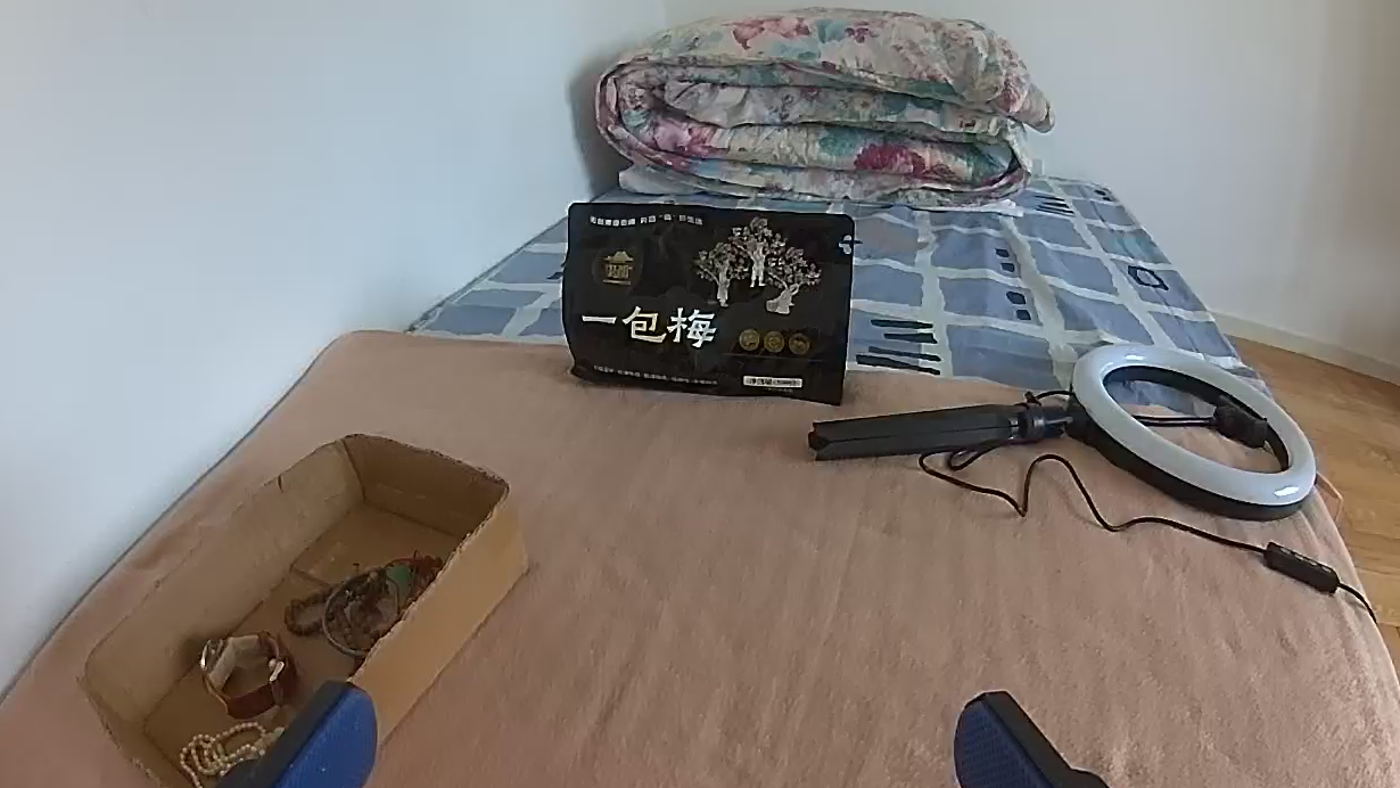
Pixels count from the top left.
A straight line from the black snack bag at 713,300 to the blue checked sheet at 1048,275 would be twenty-one inches long.
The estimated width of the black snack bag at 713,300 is six inches.
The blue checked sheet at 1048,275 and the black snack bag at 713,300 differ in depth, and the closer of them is the black snack bag.
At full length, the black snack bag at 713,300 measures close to nine inches.
